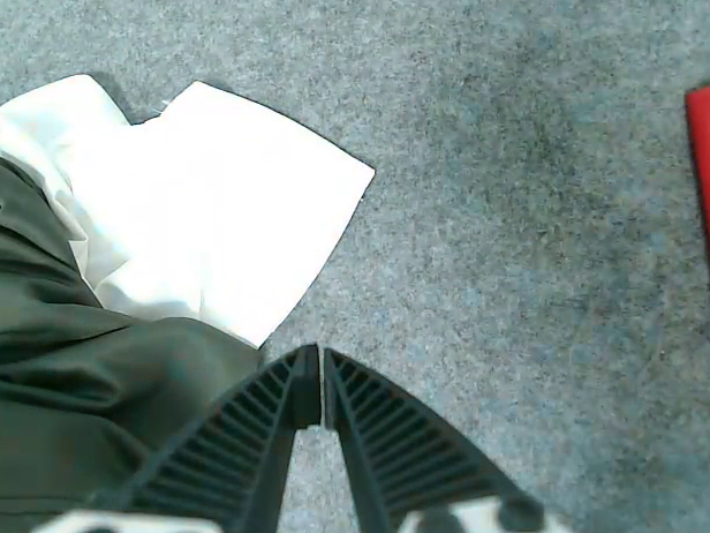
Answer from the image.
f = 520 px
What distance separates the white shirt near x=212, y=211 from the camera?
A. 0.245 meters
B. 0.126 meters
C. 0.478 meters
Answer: A
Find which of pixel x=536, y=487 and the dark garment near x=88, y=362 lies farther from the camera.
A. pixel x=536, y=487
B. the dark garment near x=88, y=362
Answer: A
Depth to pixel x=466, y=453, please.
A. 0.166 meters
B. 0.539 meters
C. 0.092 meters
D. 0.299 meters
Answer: C
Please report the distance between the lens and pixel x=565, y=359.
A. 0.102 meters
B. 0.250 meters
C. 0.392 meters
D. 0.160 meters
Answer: B
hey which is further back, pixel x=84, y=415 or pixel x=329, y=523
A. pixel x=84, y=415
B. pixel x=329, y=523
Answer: B
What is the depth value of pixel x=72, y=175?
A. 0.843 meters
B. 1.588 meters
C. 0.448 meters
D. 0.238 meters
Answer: D
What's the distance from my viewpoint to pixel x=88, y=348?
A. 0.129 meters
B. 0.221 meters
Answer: B
